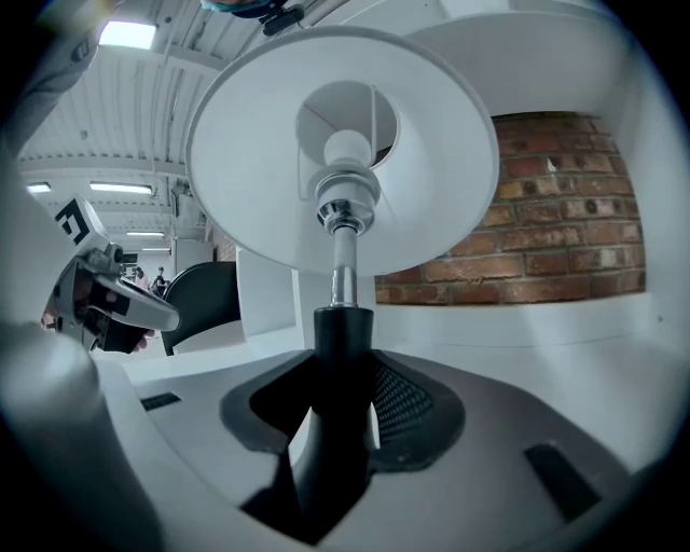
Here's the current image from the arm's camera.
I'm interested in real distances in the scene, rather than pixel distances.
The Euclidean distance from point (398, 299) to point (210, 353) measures 49.8 cm.
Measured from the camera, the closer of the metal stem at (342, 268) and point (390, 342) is the metal stem at (342, 268).
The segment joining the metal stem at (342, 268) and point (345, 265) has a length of 0.3 cm.
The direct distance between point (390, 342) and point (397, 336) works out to 2.8 cm.
